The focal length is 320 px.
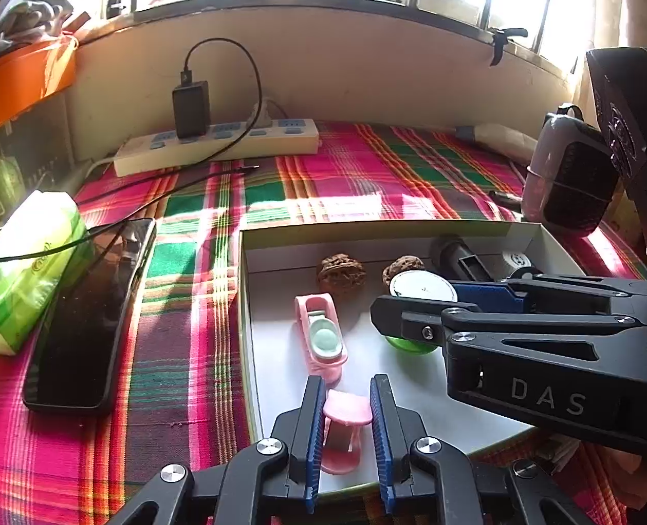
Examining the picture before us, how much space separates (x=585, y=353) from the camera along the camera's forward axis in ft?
0.182

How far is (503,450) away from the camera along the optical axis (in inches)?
4.74

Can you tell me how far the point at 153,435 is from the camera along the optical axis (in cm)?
12.0

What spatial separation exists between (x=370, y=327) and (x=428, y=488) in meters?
0.119

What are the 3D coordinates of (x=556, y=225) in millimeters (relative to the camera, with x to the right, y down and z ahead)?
(246, -49, 272)

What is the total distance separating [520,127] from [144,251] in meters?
0.654

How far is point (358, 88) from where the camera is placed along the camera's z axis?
1.445ft

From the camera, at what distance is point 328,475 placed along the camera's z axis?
111 mm

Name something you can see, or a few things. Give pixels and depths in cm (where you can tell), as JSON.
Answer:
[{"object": "green tissue pack", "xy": [22, 268]}, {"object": "charger", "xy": [191, 110], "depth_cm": 31.6}, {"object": "white lid", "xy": [421, 286], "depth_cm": 14.9}, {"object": "small pink clip", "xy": [344, 432], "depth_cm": 9.6}, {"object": "black phone", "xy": [86, 321], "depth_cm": 15.6}, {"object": "white box", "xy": [248, 315]}]

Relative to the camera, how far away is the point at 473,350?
7.0cm

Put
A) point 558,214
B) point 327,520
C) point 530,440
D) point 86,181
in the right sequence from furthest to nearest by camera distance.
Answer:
point 86,181 > point 558,214 > point 530,440 > point 327,520

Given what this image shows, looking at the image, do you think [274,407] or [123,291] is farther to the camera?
[123,291]

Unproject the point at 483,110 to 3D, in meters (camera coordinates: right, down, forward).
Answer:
(0.282, -0.290, 0.480)

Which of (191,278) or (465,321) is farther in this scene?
(191,278)

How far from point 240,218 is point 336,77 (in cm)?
31.2

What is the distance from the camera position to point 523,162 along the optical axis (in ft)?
1.392

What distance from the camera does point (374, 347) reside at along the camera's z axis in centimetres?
16.5

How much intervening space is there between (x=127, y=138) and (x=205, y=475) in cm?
49.9
